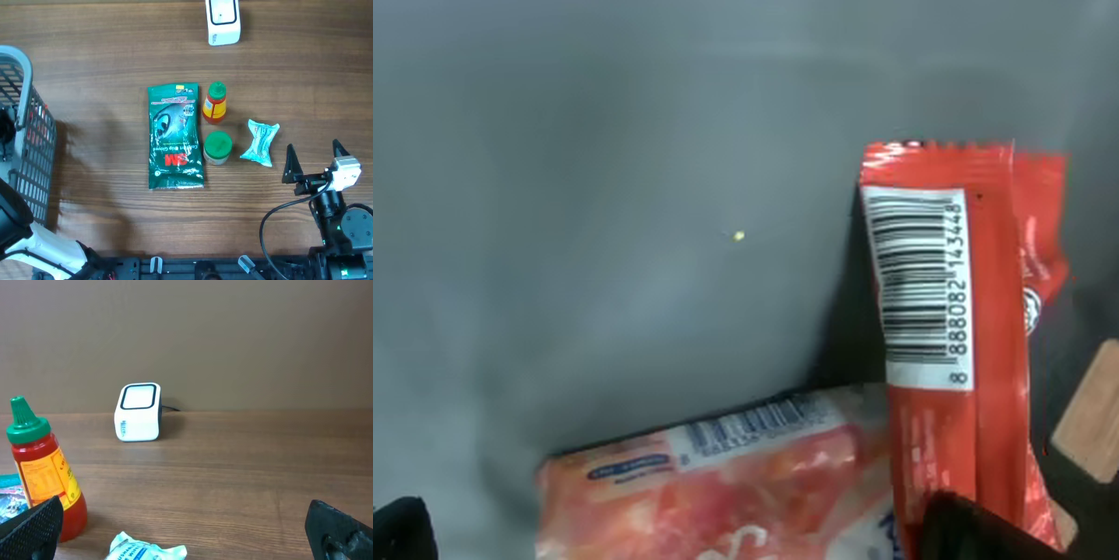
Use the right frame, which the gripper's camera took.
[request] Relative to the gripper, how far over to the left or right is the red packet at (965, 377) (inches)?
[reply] Right: 1.7 inches
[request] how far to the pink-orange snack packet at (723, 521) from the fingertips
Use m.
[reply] 0.012 metres
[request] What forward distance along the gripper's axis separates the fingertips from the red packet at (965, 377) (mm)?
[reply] 9 millimetres
